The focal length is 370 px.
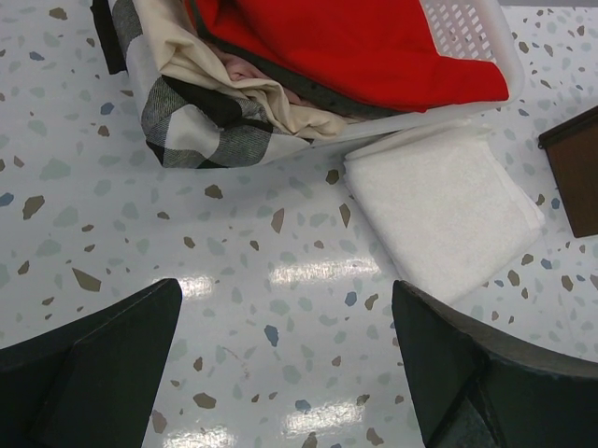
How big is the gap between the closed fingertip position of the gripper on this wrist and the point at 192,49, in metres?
0.15

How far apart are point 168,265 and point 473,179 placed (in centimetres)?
33.5

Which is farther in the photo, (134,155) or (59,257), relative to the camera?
(134,155)

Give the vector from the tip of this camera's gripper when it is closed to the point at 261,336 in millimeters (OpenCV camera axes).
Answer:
(-35, 83, 209)

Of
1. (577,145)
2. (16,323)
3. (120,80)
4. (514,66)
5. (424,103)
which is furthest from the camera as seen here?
(577,145)

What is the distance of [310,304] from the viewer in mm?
372

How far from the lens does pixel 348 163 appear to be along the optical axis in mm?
379

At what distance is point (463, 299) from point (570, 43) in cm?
42.1

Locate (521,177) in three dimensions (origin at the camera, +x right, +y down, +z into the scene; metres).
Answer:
(0.272, -0.062, 0.453)

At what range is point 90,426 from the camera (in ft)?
0.28

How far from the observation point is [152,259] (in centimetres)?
35.7

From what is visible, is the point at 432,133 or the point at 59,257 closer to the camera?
the point at 59,257

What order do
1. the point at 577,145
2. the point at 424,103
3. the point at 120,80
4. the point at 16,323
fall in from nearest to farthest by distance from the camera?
the point at 424,103 → the point at 16,323 → the point at 120,80 → the point at 577,145

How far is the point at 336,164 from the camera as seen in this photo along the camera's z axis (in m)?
0.41

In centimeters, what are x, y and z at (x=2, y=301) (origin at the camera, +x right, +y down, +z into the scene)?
(-27.4, 6.7, 32.7)

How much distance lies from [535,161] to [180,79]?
1.463 ft

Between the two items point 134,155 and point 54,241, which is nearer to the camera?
point 54,241

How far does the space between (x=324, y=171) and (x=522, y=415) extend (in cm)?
36.1

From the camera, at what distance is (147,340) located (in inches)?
4.52

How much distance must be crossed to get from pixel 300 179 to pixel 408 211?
12.1 cm

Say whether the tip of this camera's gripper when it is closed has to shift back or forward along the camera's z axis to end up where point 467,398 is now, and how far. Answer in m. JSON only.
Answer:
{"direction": "back", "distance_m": 0.067}

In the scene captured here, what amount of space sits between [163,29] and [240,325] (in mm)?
259

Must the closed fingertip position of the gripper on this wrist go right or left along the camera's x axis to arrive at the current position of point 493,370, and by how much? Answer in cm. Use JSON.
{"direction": "right", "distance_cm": 4.5}

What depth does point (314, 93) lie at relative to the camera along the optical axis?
265mm

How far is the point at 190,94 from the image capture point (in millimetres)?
225

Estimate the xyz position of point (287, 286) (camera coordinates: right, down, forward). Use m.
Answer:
(-0.018, 0.060, 0.373)

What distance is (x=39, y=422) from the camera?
0.224ft
